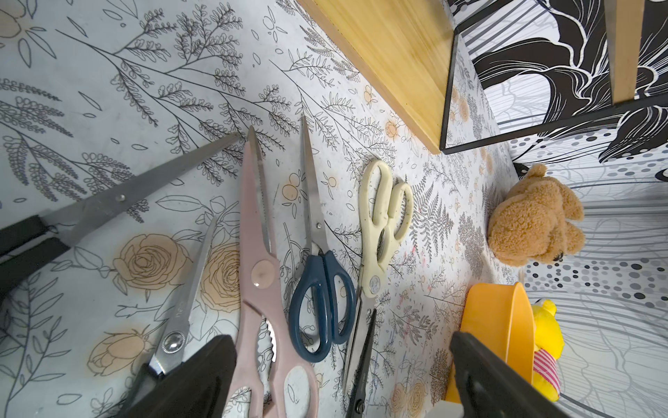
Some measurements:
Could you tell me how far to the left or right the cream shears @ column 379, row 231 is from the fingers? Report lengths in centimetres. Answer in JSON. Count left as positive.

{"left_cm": -4.0}

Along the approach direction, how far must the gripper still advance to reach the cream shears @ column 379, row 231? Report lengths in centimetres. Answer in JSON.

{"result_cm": 12.9}

